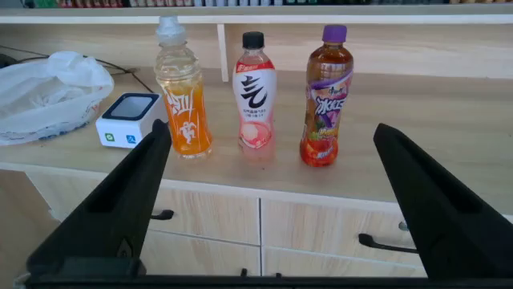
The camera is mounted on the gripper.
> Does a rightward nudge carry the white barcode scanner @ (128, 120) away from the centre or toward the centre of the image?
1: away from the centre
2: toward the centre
2: toward the centre
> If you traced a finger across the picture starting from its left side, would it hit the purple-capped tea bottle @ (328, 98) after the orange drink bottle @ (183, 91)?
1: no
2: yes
2: yes
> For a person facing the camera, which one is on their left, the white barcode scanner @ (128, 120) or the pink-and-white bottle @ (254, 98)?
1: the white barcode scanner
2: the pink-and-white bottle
2: the pink-and-white bottle
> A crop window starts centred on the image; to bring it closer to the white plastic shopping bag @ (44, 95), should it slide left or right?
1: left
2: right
1: left
